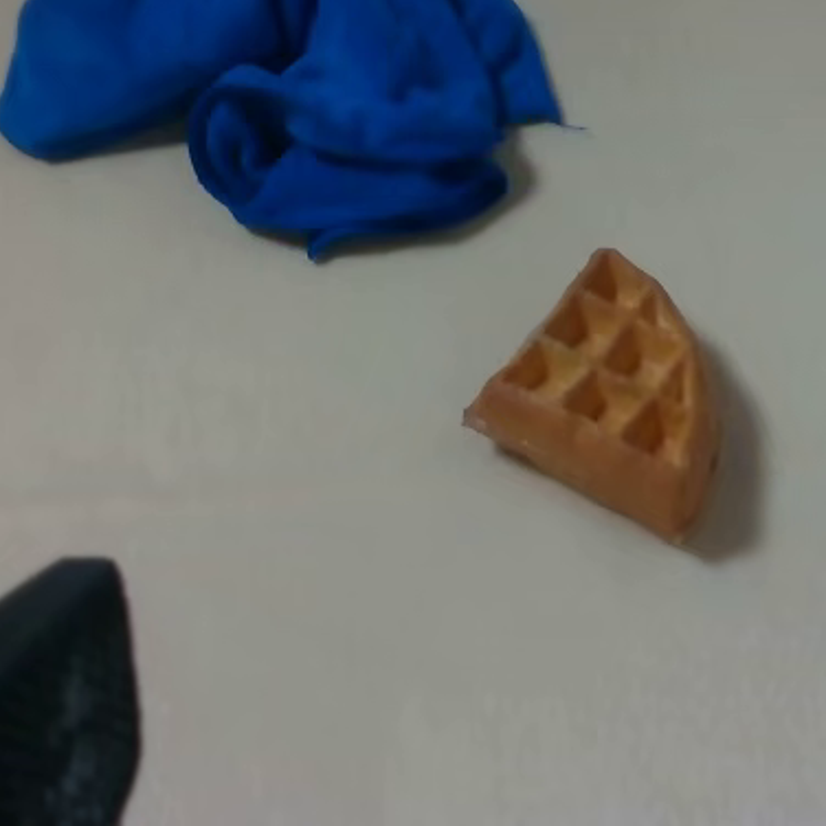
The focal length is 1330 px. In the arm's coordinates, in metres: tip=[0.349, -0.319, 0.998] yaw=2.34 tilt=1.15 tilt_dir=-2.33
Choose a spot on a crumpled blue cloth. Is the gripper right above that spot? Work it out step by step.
Crumpled blue cloth: at (288, 47)
Where the gripper would land: below the image
Error right in the image ≈ -0.129 m
Error up in the image ≈ 0.374 m
Image right, in the arm's axes = (cos(yaw), sin(yaw)) = (cos(2.34), sin(2.34)) = (-0.696, 0.718)
Image up, in the arm's axes = (-sin(yaw), cos(yaw)) = (-0.718, -0.696)
Move = error right × image right + error up × image up = -0.129 × (-0.696, 0.718) + 0.374 × (-0.718, -0.696) = (-0.179, -0.353) m
New position = tip + move = (0.349, -0.319) + (-0.179, -0.353) = (0.170, -0.672) m
Distance to move = √((-0.179)² + (-0.353)²) = 0.396 m
Lined up (within 0.02 m)? 0.396 ≥ 0.02, so no
